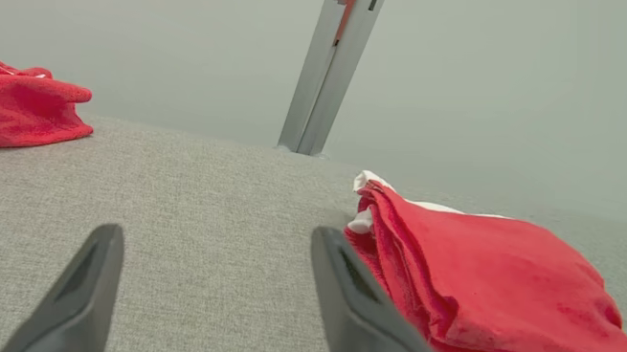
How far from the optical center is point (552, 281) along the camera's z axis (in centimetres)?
28.0

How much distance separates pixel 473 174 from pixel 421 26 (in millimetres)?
277

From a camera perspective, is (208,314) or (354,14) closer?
(208,314)

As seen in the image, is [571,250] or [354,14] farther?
[354,14]

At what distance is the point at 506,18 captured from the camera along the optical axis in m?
0.73

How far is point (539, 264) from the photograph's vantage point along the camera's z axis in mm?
285

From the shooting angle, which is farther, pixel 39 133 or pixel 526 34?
pixel 526 34

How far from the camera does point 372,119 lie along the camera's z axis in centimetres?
77.5

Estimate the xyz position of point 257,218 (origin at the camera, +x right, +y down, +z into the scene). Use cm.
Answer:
(-3.7, 2.8, 31.3)

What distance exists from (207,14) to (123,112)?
7.50 inches

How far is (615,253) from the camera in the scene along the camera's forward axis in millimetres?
475

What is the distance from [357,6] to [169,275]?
54.8 cm

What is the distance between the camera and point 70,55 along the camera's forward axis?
2.051 ft

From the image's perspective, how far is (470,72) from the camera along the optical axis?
76.6 centimetres

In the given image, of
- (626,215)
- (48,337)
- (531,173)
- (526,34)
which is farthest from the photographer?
(626,215)

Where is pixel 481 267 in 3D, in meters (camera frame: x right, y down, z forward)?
(0.084, 0.047, 0.261)

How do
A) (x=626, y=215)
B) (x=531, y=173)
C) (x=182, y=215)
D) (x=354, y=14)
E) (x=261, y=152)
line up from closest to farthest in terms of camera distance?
(x=182, y=215), (x=261, y=152), (x=354, y=14), (x=531, y=173), (x=626, y=215)

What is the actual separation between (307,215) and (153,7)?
43.9cm

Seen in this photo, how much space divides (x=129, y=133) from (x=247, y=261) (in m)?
0.18

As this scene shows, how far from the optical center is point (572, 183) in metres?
0.91

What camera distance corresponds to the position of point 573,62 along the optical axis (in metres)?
0.79

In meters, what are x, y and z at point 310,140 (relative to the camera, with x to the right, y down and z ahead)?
(-0.007, -0.058, 0.774)

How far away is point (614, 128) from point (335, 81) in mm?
464
